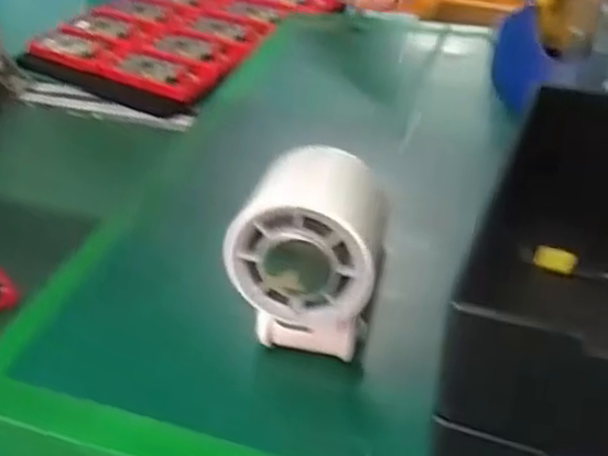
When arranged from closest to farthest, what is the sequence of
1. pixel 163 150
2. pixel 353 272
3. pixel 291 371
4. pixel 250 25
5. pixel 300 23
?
1. pixel 353 272
2. pixel 291 371
3. pixel 163 150
4. pixel 300 23
5. pixel 250 25

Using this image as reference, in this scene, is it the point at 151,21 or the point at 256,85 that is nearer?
the point at 256,85

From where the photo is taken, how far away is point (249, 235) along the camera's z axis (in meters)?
0.327

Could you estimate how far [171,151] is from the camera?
20.70 inches

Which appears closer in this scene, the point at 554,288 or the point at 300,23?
the point at 554,288

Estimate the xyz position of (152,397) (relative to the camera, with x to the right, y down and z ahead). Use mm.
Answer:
(-81, 91, 414)

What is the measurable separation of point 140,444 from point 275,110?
12.80 inches

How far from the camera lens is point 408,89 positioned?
2.057ft

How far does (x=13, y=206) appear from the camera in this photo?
0.946 m

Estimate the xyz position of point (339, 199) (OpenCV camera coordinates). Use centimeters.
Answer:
(1.5, -1.2, 34.1)

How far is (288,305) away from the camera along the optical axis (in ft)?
1.118

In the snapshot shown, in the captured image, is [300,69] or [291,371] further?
[300,69]

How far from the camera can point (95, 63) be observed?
2.748ft

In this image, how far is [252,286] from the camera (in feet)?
1.111

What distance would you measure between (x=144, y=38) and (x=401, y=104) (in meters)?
0.378

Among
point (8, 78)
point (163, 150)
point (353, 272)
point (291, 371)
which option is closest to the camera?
point (353, 272)

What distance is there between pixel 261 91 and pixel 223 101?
34 millimetres

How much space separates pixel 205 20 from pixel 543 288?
674mm

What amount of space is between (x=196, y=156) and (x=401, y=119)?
0.174 m

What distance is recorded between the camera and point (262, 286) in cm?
33.9

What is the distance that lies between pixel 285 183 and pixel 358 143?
10.56 inches

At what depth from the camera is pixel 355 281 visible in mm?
325

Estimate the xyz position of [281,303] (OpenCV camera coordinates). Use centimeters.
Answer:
(-1.0, 3.3, 34.1)
